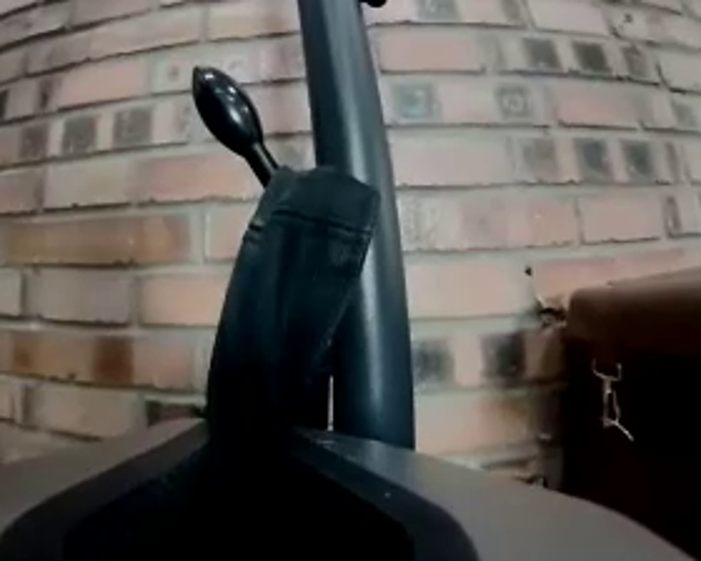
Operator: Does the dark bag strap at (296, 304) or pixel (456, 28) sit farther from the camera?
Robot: pixel (456, 28)
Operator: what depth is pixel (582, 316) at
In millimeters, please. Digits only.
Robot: 270
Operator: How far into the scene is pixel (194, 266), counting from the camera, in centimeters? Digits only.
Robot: 33.8
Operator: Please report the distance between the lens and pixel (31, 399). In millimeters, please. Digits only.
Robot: 316
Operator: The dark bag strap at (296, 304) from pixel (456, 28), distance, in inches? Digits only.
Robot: 16.3
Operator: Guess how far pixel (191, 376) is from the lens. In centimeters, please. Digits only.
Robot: 33.6
